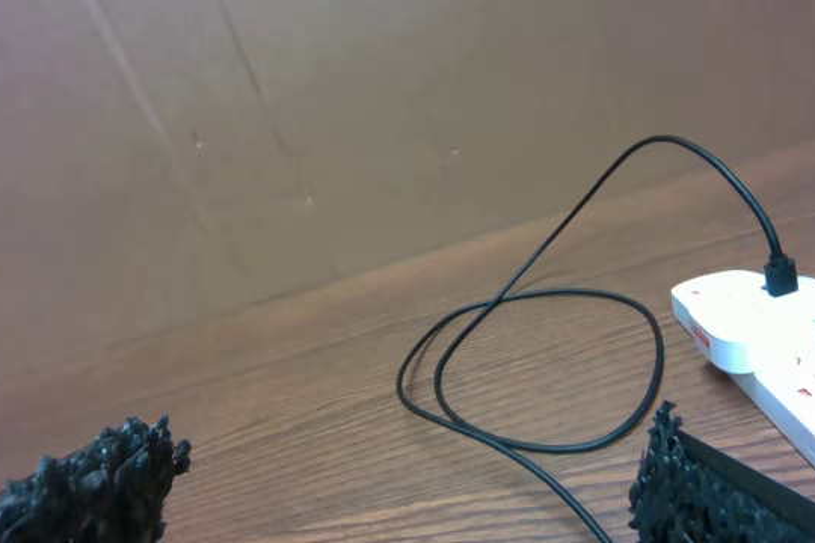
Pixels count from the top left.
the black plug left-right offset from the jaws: Right 0.204 m
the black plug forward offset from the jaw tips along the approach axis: 0.174 m
